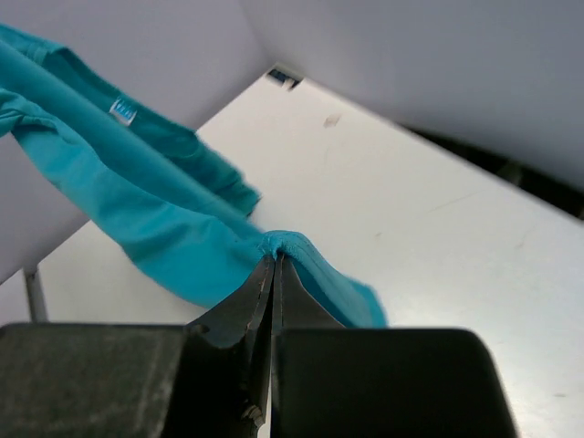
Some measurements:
Looking at point column 8, row 280 and point column 504, row 307, what sits nearer the lens is point column 504, row 307.
The camera's distance to point column 569, row 355 comes out to 14 in.
The z-distance from the camera to point column 170, row 24 is 27 in.
As the crow flies, point column 504, row 307 to point column 569, row 355 is 3 in.
The camera sees point column 127, row 50 at a depth of 27 in.
Of the pair point column 274, row 296 and point column 176, row 55, the one farther out is point column 176, row 55.
A string stretched from point column 170, row 24 to point column 274, row 296 would measure 30 in.
Between point column 127, row 50 and point column 8, row 280, the distance is 22 in.
